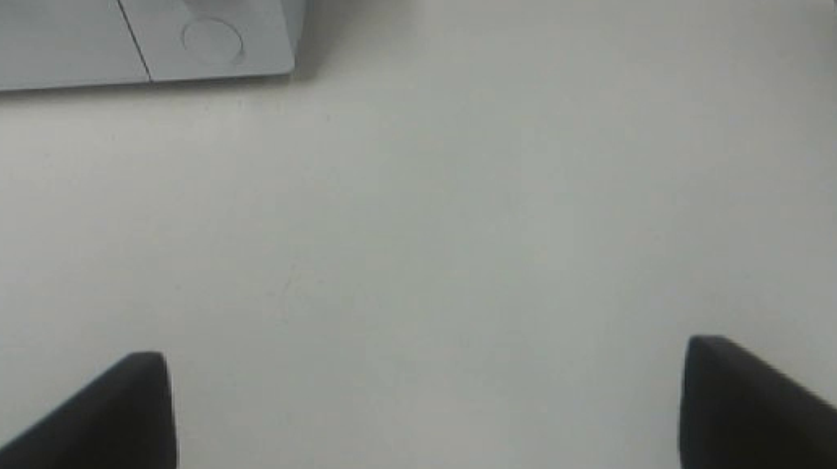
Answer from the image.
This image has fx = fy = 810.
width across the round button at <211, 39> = 35 mm
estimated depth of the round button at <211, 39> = 497 mm
